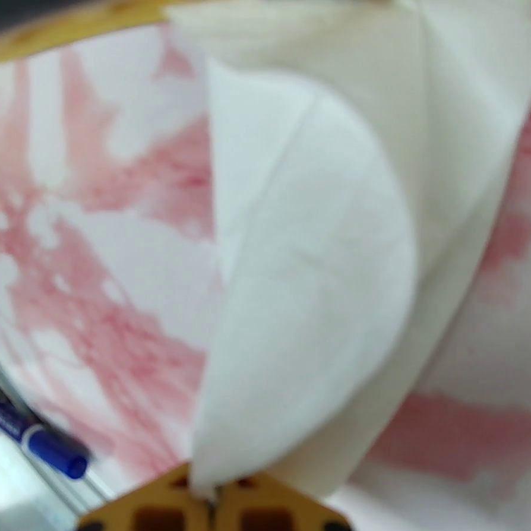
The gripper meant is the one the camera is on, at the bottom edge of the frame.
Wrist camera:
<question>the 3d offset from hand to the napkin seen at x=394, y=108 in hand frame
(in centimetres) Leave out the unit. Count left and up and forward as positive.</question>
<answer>(-2.8, 8.5, 0.6)</answer>
